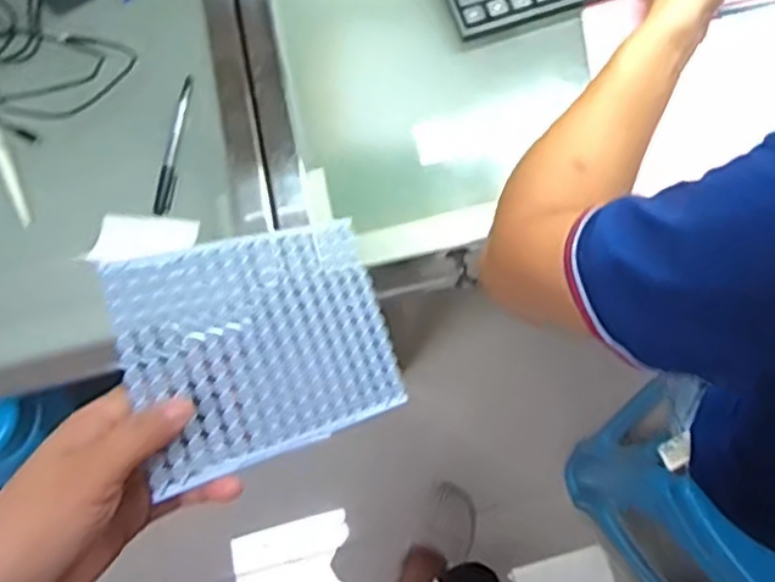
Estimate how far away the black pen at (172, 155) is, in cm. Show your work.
Edges: (187, 76), (160, 217)
Actual size across the line of sight ≈ 13.1 cm
Apparent size = √((187 - 160)² + (217 - 76)²) = 144 px
Focal length ≈ 760 px
Depth = focal length · actual size / apparent size = 760 · 13.1 / 144 = 69.1 cm
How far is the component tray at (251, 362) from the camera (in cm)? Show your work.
Edges: (124, 385), (385, 321)
Actual size across the line of sight ≈ 14.9 cm
Apparent size = √((385 - 124)² + (385 - 321)²) = 269 px
Depth = focal length · actual size / apparent size = 760 · 14.9 / 269 = 42.1 cm
